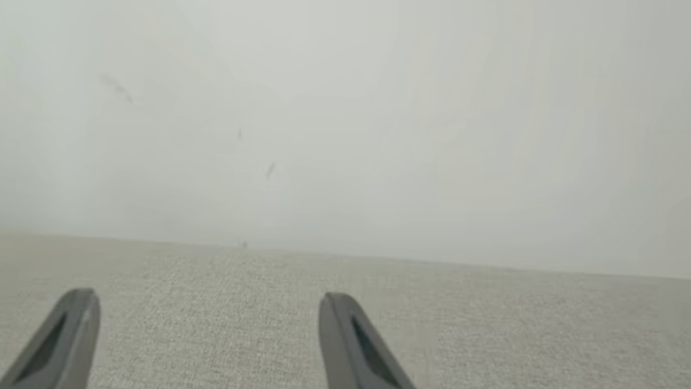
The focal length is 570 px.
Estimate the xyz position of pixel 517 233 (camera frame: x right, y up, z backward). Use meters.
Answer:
(0.162, -0.039, -0.601)

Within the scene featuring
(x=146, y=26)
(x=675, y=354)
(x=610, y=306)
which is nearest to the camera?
(x=675, y=354)

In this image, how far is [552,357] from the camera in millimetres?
293

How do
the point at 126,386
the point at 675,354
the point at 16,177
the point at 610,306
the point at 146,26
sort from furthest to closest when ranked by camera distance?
the point at 16,177
the point at 146,26
the point at 610,306
the point at 675,354
the point at 126,386

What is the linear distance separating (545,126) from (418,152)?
11.0 centimetres

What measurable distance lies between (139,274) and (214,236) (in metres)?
0.272

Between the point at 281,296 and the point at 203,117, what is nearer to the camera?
the point at 281,296

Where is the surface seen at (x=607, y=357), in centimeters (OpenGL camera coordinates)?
(12.3, -7.9, -30.0)

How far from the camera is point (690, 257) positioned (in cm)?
61.0

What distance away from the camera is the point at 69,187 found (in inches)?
22.80

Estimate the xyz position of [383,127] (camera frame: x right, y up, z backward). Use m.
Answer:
(0.033, 0.062, -0.559)

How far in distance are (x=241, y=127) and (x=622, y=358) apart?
0.375 m

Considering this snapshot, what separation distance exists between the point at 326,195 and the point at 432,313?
281 mm

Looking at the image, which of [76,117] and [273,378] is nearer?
[273,378]

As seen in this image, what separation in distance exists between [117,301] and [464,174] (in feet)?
1.227

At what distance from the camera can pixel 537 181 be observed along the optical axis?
0.581 meters

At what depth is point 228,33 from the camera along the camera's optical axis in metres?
0.521

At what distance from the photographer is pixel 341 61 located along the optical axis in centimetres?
53.4

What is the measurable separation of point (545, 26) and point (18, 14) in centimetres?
47.9

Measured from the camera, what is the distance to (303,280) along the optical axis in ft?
1.125

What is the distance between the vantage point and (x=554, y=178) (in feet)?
1.899

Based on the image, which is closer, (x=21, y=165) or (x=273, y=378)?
(x=273, y=378)

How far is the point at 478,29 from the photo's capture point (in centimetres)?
52.6
